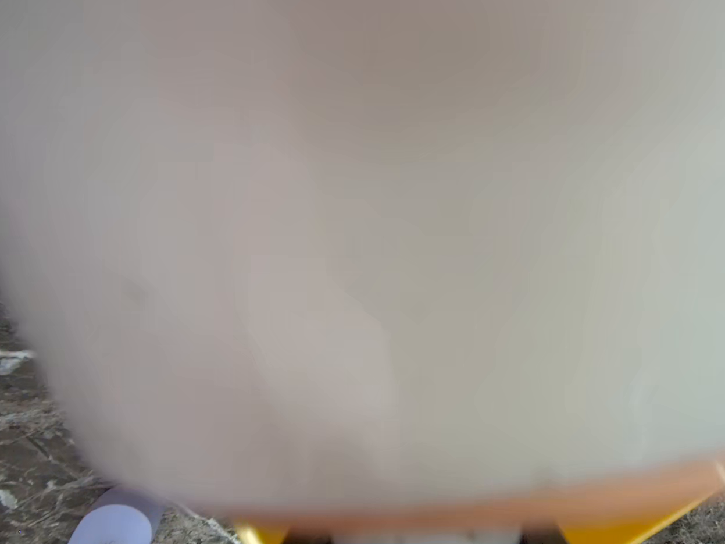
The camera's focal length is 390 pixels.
- What's the spatial distance between the spot at column 75, row 434 and the spot at column 724, row 520 (meters)? Tell me briefly.
- approx 0.568 m
- Depth reading at the spot at column 7, row 420 (meters)? Tell me briefly.
- Roughly 0.263 m.
- Which object lies further away from the lens, the spot at column 724, row 520 or the spot at column 75, row 434? Tell me briefly.
- The spot at column 724, row 520 lies farther out.
- In the actual world, the spot at column 25, row 473 is how far from the spot at column 7, row 420 (meters)? Tell me briefly.
- roughly 0.033 m
- At what distance from the camera does the spot at column 7, row 355 appear (meters)? Tell me briefly.
- The camera is 0.257 m from the spot at column 7, row 355.
